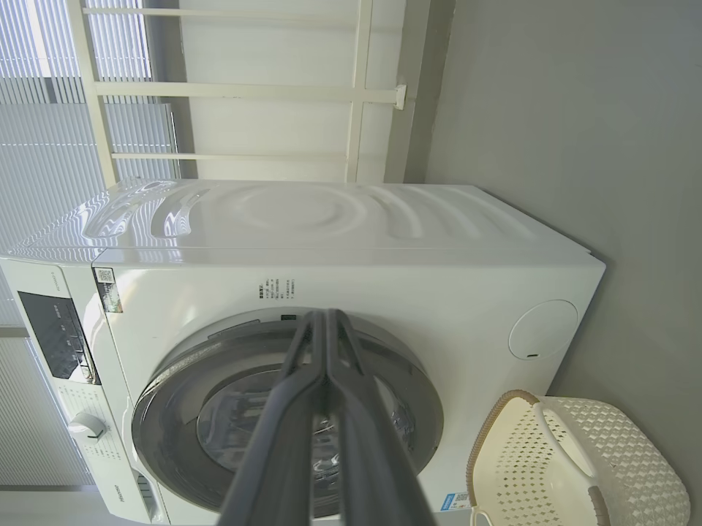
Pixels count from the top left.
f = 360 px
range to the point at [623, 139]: 47 centimetres.
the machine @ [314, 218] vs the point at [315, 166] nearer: The machine @ [314, 218].
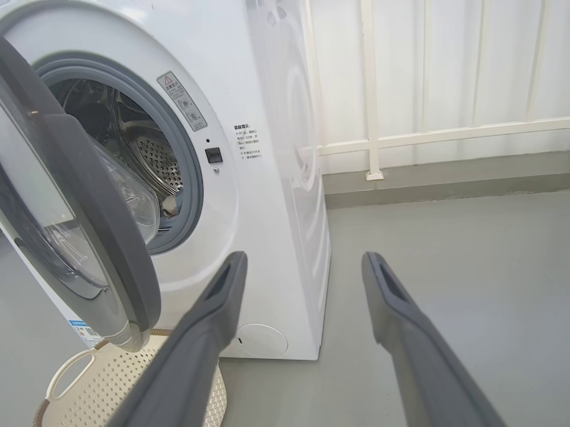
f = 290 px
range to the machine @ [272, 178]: 38 centimetres.
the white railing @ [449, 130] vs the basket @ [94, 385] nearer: The basket.
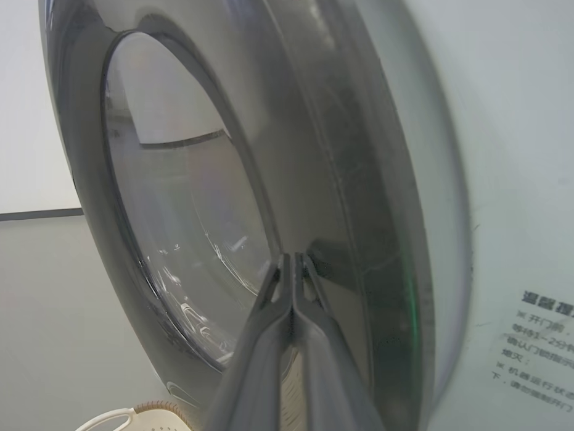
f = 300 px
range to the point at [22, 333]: 71 centimetres.
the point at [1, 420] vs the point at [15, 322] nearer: The point at [1, 420].
